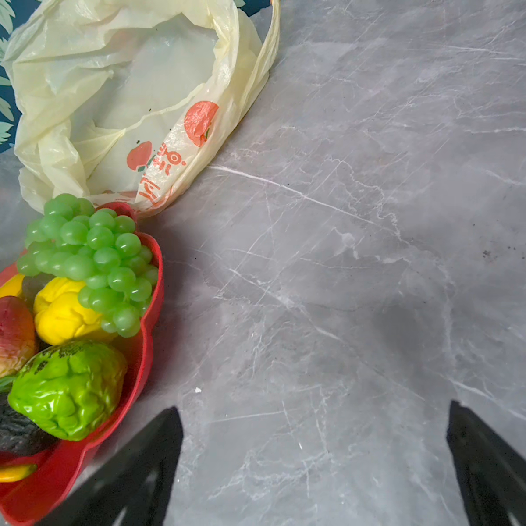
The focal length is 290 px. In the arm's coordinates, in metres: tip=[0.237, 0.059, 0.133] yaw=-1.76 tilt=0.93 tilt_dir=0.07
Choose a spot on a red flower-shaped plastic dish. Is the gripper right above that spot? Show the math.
Red flower-shaped plastic dish: pixel (26, 499)
Spot straight below the gripper: (368, 413)
Offset right in the picture ≈ -0.229 m
Offset up in the picture ≈ -0.051 m
Picture right, in the arm's axes = (cos(yaw), sin(yaw)) = (cos(-1.76), sin(-1.76)) = (-0.188, -0.982)
Picture up, in the arm's axes = (-sin(yaw), cos(yaw)) = (0.982, -0.188)
Move = offset right × picture right + offset up × picture up = -0.229 × (-0.188, -0.982) + (-0.051) × (0.982, -0.188) = (-0.007, 0.234) m
Goal = tip + move = (0.237, 0.059) + (-0.007, 0.234) = (0.230, 0.293) m
Distance to move = √((-0.007)² + 0.234²) = 0.234 m
Lined up (within 0.02 m)? 0.234 ≥ 0.02, so no
